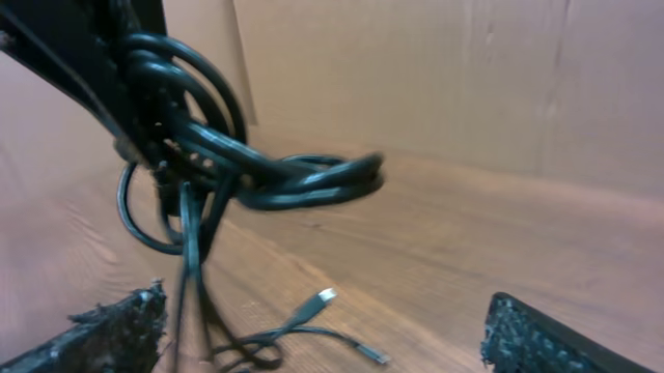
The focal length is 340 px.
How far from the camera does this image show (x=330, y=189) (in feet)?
0.318

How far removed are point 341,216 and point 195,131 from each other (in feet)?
1.418

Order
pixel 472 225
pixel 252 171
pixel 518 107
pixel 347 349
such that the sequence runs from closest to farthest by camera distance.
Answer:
1. pixel 252 171
2. pixel 347 349
3. pixel 472 225
4. pixel 518 107

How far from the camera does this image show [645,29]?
408mm

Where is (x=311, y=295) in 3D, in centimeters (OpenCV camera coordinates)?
(-2.0, 12.6, 38.2)

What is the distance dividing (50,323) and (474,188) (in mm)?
611

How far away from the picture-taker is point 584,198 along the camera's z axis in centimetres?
48.5

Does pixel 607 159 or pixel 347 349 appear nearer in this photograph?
pixel 347 349

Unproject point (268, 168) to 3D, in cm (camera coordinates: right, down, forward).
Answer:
(-1.8, -0.5, 10.0)

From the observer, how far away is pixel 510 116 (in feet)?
1.808

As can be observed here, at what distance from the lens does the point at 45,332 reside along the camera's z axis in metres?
0.383

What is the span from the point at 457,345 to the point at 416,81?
488 millimetres

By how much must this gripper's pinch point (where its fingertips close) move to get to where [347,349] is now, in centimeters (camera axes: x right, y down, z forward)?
(1.7, 12.0, 21.9)

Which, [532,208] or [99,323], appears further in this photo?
[532,208]

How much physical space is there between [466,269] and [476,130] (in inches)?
12.11

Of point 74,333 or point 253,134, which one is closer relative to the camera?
point 74,333

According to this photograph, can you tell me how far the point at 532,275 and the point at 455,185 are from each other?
22.4 centimetres

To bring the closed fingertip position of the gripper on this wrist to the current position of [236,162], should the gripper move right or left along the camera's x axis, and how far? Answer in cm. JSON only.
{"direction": "left", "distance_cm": 2.8}

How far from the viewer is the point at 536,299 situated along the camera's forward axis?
33.6 cm

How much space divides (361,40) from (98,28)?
66.7cm

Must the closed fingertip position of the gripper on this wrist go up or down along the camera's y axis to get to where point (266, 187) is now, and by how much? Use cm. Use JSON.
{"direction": "up", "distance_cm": 3.4}

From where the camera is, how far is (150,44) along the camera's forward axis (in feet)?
0.329

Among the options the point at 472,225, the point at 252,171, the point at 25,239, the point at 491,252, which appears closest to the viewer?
the point at 252,171

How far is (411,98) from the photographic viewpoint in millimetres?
667

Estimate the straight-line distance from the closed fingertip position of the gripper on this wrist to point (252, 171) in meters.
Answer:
0.046

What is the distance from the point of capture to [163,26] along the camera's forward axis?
0.348 ft

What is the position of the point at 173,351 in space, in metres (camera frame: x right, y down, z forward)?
(-0.156, 0.168, 0.335)
